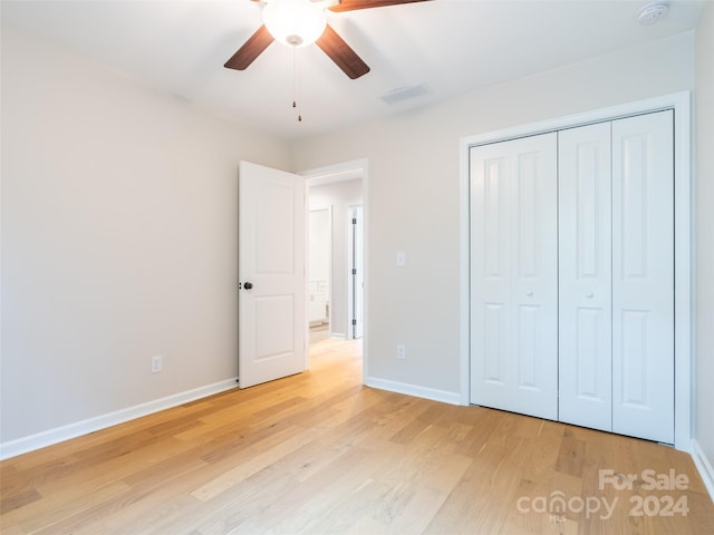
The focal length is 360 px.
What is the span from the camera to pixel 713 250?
1.75 metres

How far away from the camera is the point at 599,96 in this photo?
237 centimetres

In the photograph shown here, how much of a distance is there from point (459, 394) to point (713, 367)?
1560 mm

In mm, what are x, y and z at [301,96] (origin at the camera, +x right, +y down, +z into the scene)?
(-441, -1367, 2891)

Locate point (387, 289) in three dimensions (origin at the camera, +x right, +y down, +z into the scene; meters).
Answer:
(0.28, 0.20, 3.29)

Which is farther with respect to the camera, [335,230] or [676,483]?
[335,230]

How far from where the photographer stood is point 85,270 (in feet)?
7.89

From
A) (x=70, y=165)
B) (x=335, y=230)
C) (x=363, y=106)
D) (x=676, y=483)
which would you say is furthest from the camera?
(x=335, y=230)

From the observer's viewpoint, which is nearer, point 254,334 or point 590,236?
point 590,236

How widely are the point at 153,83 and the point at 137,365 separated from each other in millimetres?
2097

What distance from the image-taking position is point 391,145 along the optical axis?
3.27 m

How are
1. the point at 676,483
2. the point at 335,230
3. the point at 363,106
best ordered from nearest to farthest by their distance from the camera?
the point at 676,483
the point at 363,106
the point at 335,230

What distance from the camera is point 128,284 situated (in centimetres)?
263

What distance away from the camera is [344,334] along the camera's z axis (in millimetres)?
5727

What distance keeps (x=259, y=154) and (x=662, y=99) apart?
3.18 metres

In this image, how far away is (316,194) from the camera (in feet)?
19.9

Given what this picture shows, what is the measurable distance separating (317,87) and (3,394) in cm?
279

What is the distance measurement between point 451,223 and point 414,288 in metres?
0.63

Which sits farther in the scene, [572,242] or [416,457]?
[572,242]

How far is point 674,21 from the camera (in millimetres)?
2020

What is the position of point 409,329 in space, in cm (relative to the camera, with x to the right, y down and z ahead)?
(46, 54, 316)

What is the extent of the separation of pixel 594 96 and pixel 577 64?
257 mm

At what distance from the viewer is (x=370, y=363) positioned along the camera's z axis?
3377 mm
